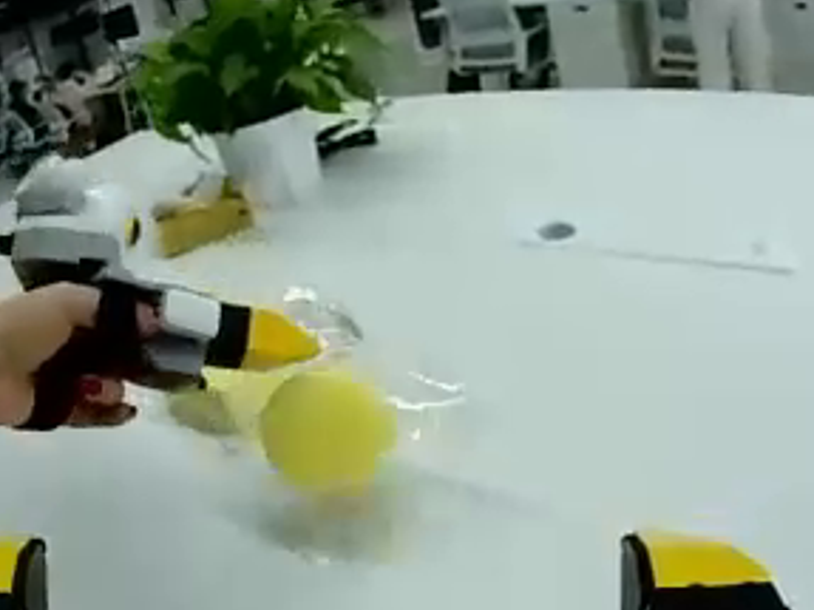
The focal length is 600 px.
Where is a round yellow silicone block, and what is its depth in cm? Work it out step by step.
Location: (324, 421)
Endpoints: (262, 429), (395, 429)
Size in pixels = 395 - 262 = 133 px
Real size ≈ 7.6 cm
Distance = focal length × real size / size in pixels = 600 × 7.6 / 133 = 34.3 cm
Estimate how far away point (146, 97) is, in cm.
83.6
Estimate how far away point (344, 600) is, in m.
0.296
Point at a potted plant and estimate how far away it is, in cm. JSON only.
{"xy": [236, 78], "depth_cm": 72.1}
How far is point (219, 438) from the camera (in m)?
0.452
